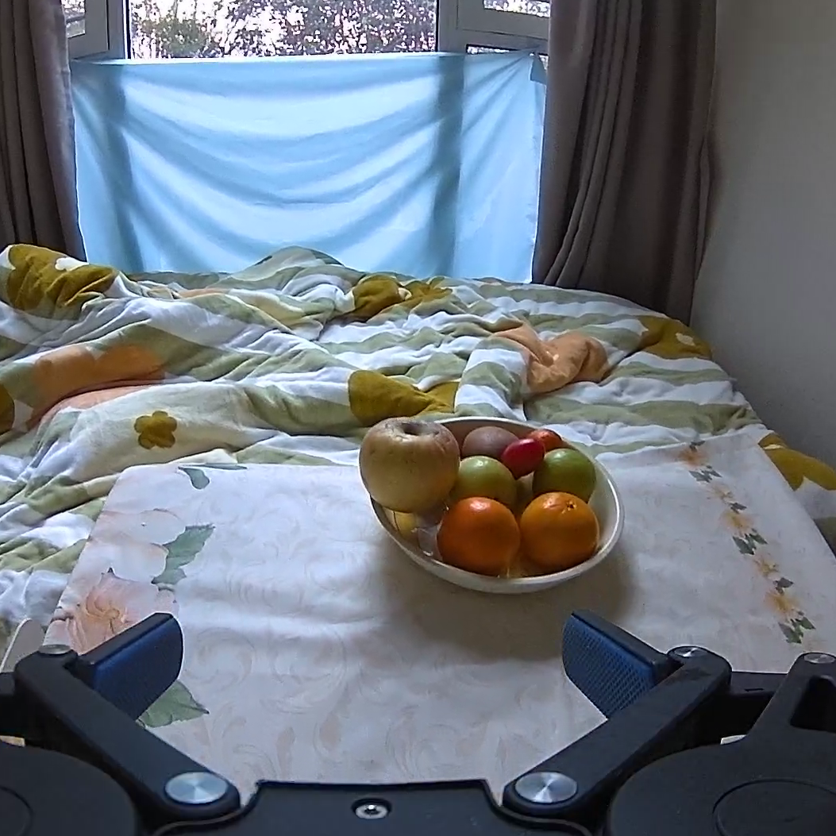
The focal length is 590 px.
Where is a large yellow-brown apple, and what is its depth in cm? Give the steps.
Position in the image: (408, 460)
Opposite edges: (360, 465), (458, 465)
Span in pixels = 458 − 360 = 98 px
Real span ≈ 6.7 cm
Depth = focal length × real span ÷ span in pixels = 590 × 6.7 ÷ 98 = 40.3 cm
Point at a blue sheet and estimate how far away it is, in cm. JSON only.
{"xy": [403, 163], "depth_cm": 141.8}
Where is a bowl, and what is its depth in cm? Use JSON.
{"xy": [606, 506], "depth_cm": 44.0}
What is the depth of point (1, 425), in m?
0.871
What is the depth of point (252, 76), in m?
1.248
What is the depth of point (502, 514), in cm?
38.7
